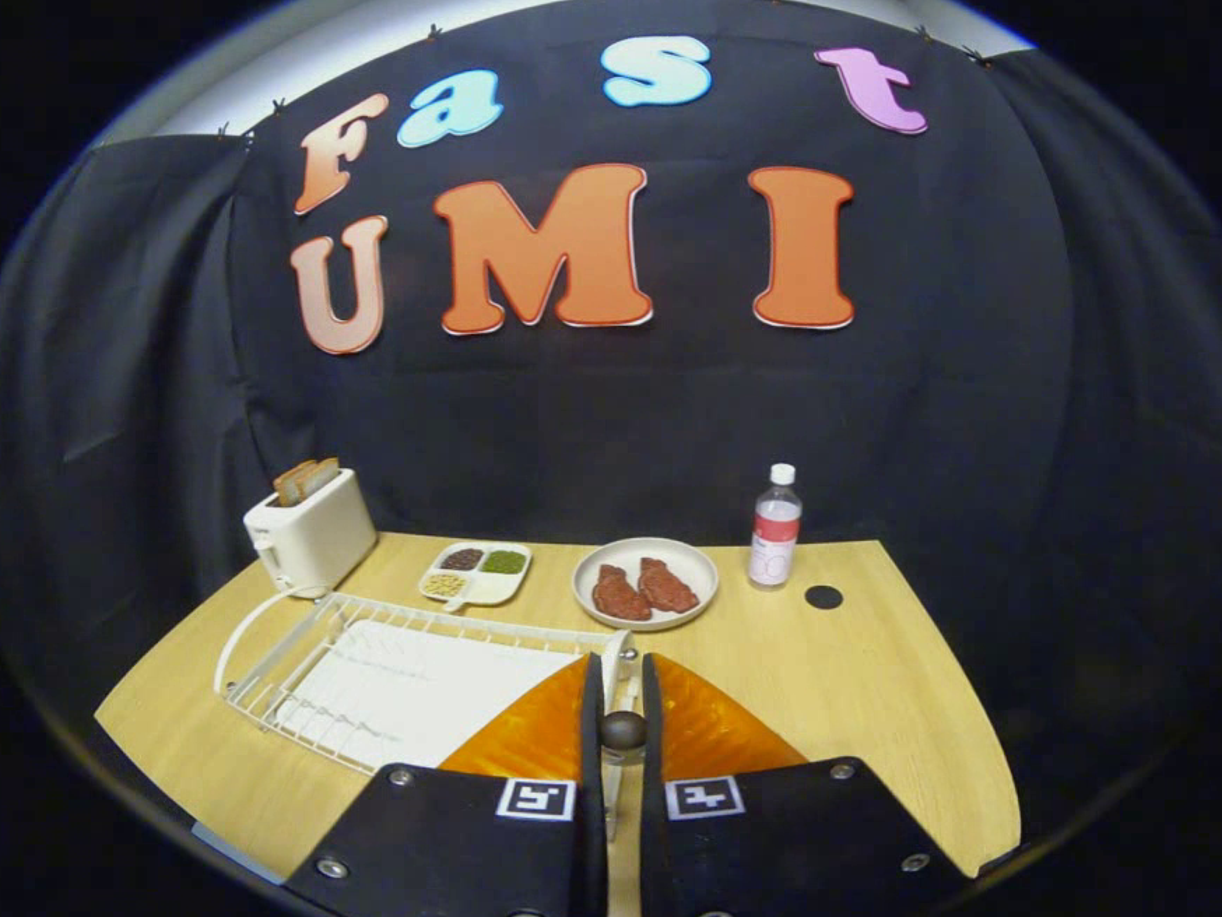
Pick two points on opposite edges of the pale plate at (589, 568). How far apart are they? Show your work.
Physical size ≈ 18.9 cm
Edges: (573, 584), (717, 584)
Size in the image = 717 − 573 = 144 px
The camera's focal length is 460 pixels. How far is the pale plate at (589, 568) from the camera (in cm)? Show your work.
Depth = focal length × physical size / size in the image = 460 × 18.9 / 144 = 60.4 cm
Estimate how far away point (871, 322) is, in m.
0.55
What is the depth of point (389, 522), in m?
0.90
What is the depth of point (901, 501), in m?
0.65
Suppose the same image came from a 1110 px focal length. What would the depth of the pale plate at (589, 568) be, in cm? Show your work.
Depth = focal length × physical size / size in the image = 1110 × 18.9 / 144 = 145.7 cm
